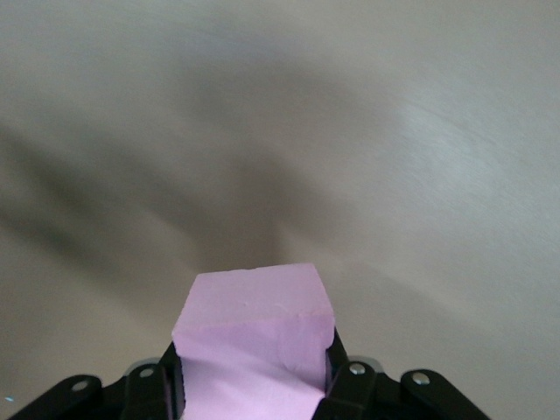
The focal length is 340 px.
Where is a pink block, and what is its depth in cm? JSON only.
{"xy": [254, 332], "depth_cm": 12.9}
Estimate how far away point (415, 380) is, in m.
0.105
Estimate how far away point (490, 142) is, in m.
0.207
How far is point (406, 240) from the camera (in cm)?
23.2
